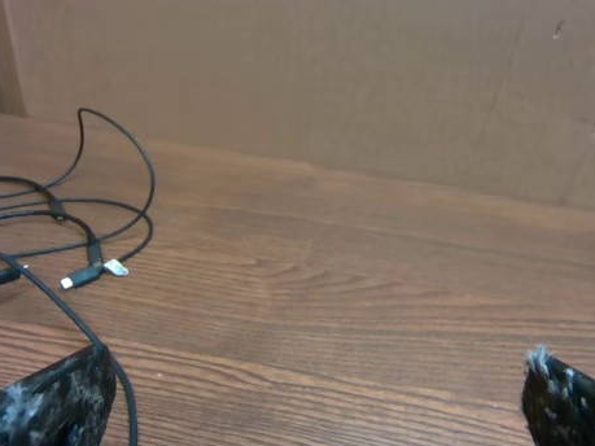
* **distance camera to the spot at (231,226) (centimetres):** 45.3
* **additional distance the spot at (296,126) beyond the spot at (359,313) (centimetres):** 24.7
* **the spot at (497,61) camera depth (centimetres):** 51.8
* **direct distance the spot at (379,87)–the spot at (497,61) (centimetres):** 15.2
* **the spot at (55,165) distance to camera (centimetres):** 53.6
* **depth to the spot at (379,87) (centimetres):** 55.8
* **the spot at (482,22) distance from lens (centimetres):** 50.1
